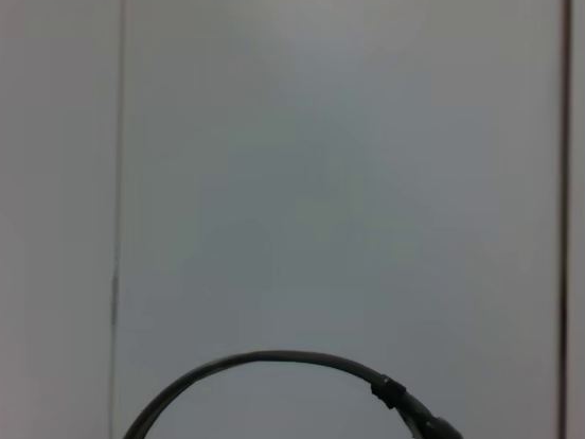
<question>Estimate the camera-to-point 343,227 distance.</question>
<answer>47.7 centimeters.</answer>
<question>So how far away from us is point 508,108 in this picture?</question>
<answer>42.0 centimeters.</answer>
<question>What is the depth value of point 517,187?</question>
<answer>41.6 centimeters.</answer>
